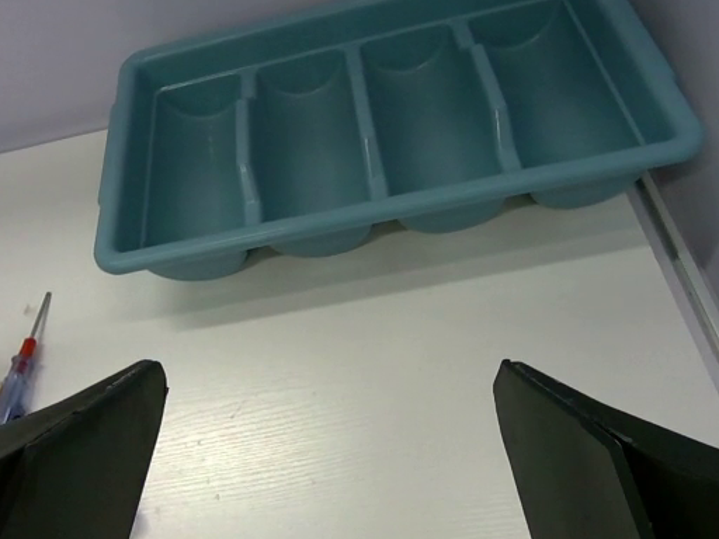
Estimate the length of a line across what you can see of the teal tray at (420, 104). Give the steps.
True span ≈ 51.1 cm
Edges: (104, 168), (664, 59)
Apparent span = √((664 − 104)² + (168 − 59)²) = 571 px
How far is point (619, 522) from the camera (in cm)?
8.4
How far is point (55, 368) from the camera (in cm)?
54.6
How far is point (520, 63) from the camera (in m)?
0.595
